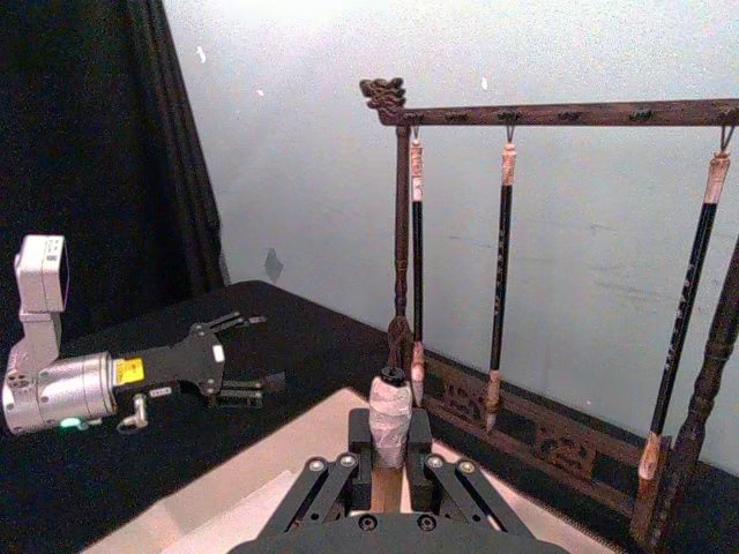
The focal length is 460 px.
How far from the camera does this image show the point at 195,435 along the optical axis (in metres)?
0.536

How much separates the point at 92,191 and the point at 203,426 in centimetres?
59.6

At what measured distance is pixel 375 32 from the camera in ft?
1.867

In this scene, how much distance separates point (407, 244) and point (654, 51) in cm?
26.3

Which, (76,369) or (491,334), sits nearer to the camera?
(76,369)

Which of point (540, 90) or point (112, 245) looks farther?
point (112, 245)

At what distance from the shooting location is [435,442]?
496 mm

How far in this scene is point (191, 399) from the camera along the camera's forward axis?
0.604 metres

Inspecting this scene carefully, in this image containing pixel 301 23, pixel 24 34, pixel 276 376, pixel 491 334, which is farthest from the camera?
pixel 24 34

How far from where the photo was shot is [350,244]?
740mm

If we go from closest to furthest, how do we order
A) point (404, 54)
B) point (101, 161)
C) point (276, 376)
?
1. point (276, 376)
2. point (404, 54)
3. point (101, 161)

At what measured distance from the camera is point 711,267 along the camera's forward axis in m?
0.397

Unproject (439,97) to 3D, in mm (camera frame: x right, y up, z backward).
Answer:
(85, 213, -535)

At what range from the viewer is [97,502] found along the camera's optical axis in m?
0.451

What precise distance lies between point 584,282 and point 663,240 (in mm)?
87

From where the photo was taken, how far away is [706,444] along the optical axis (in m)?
0.448

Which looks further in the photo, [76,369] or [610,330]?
[610,330]

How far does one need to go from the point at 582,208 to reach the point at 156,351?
445 mm

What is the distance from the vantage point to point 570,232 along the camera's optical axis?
0.476 meters

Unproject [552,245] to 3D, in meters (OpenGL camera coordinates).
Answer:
(0.202, 0.035, -0.495)

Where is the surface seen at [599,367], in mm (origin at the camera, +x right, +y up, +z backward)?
(258, -100, -501)

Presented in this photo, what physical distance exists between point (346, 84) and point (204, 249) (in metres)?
0.567

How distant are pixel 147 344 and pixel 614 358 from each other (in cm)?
69.4
